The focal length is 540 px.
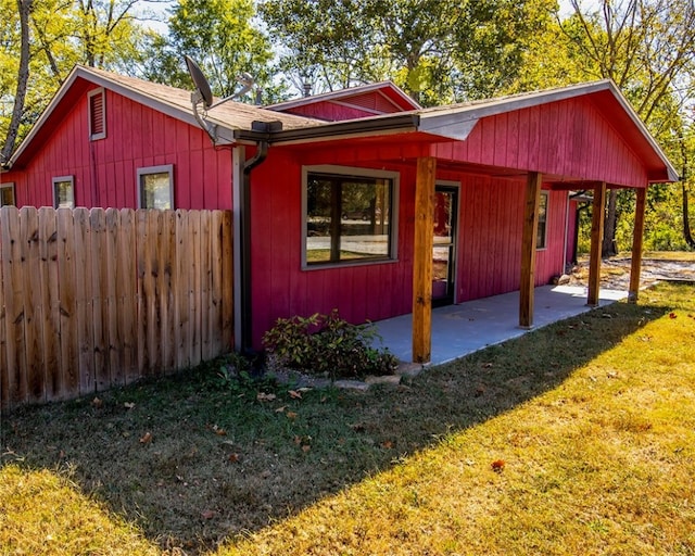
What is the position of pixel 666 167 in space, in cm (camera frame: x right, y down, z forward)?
(569, -197, 959)

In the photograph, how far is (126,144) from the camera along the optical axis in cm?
721

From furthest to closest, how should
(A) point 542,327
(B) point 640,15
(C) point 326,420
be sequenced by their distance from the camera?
(B) point 640,15, (A) point 542,327, (C) point 326,420

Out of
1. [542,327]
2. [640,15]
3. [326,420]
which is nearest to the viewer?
[326,420]

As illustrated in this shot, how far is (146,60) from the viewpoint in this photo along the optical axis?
2589cm

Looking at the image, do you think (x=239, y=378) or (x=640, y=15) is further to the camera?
(x=640, y=15)

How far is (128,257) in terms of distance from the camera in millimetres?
4676

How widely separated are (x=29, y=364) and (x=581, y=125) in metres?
7.13

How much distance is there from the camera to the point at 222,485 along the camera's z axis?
3.08m

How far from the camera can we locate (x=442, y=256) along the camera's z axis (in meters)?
8.88

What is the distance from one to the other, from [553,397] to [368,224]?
3.47 m

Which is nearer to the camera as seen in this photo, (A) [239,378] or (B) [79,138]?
(A) [239,378]

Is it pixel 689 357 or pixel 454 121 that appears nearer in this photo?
pixel 454 121

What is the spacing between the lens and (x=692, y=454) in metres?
3.59

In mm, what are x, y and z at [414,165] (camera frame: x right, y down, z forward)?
(939, -1580, 7555)

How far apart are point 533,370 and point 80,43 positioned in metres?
21.2

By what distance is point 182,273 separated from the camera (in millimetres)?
5105

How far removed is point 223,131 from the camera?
5.18 meters

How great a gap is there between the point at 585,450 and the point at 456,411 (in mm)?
992

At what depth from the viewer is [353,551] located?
8.41 feet

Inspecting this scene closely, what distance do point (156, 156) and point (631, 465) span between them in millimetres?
5890

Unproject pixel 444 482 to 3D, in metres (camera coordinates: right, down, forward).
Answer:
(0.58, 1.21, 3.18)

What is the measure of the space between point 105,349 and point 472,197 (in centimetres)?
652
